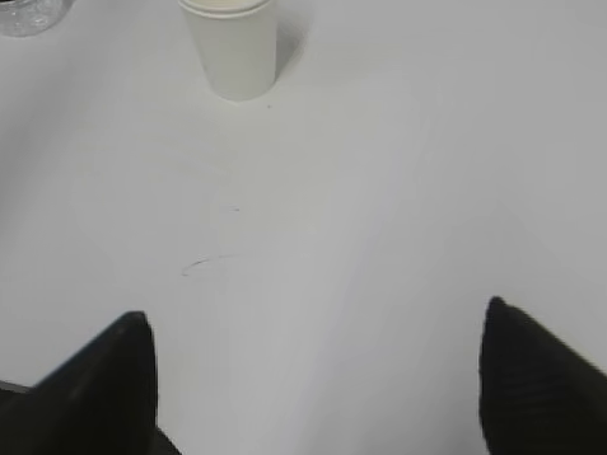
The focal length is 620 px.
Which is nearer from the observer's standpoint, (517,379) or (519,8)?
(517,379)

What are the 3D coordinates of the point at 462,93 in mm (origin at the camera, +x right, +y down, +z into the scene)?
(121, -102, 473)

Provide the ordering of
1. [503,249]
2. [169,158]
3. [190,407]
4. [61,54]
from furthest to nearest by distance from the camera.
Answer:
[61,54]
[169,158]
[503,249]
[190,407]

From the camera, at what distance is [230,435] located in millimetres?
335

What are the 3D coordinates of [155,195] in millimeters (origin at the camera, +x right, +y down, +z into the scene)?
(-100, -22, 426)

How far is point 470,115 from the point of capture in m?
0.460

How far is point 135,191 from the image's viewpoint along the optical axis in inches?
16.88

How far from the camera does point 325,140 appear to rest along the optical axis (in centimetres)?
44.9

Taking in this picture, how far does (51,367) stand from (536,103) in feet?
1.229

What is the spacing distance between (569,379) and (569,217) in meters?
0.344

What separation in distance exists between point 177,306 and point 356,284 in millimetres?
109

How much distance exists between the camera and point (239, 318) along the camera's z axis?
373 mm

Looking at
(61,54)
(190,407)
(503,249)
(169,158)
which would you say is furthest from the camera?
(61,54)

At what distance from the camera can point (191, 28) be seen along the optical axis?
42.0 cm

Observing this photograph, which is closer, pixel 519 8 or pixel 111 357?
pixel 111 357

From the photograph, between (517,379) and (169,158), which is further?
(169,158)

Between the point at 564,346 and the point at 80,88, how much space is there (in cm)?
45.8

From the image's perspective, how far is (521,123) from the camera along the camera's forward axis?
452mm

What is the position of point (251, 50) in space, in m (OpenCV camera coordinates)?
(-0.036, -0.121, 0.428)

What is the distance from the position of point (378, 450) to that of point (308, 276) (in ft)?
0.364

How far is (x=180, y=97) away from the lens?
0.478m

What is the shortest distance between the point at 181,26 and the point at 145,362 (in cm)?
46.2

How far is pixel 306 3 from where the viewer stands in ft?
1.770
